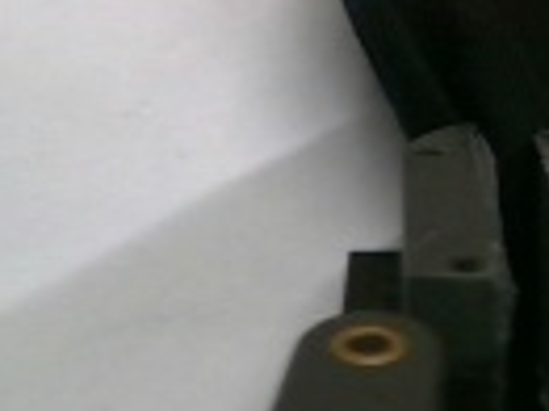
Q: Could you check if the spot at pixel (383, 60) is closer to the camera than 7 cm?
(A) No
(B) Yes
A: A
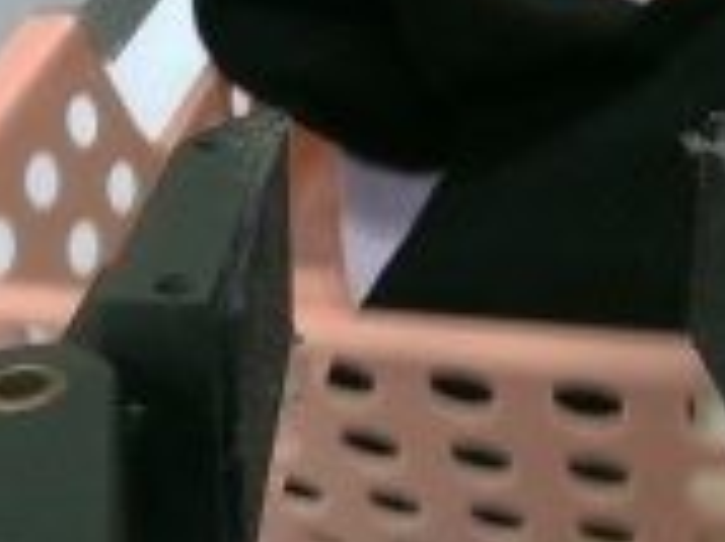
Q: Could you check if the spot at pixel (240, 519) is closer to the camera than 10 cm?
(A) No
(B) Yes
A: B
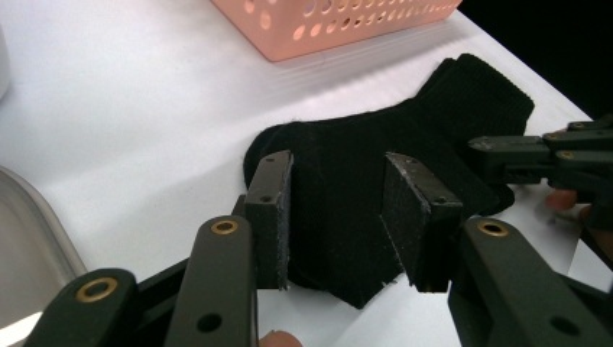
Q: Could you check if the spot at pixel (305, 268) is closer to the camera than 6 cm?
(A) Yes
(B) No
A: B
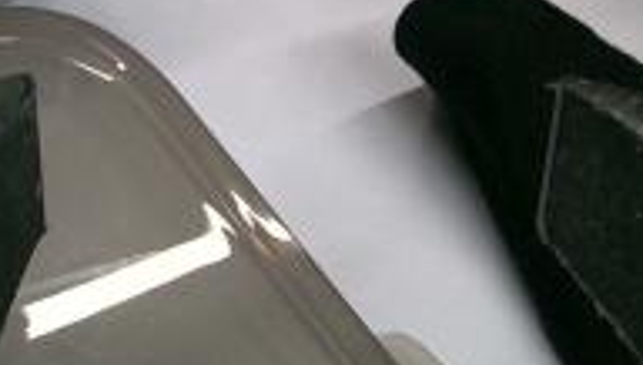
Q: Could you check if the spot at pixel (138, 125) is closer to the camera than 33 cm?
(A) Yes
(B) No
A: A
